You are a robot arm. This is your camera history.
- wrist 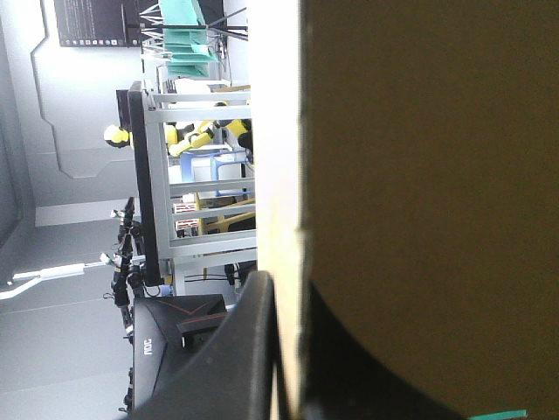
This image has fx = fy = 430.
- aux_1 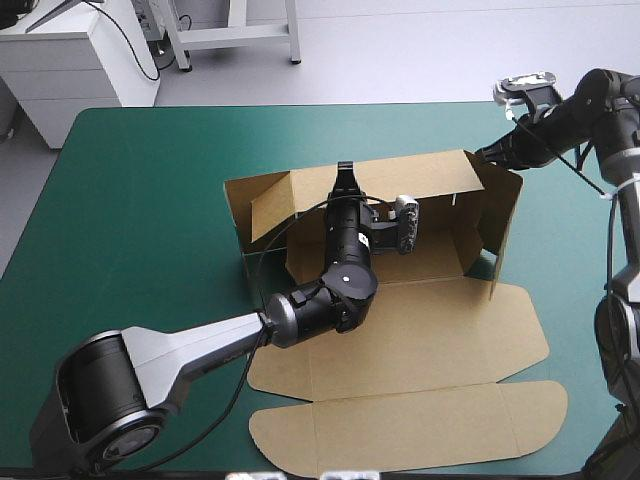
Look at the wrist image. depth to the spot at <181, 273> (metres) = 2.02
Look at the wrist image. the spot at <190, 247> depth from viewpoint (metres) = 1.88
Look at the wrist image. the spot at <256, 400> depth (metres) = 0.06
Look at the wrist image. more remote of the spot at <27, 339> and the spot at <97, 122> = spot at <97, 122>
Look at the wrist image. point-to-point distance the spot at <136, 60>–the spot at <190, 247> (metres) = 3.62
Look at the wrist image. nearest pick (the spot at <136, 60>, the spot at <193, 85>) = spot at <193, 85>
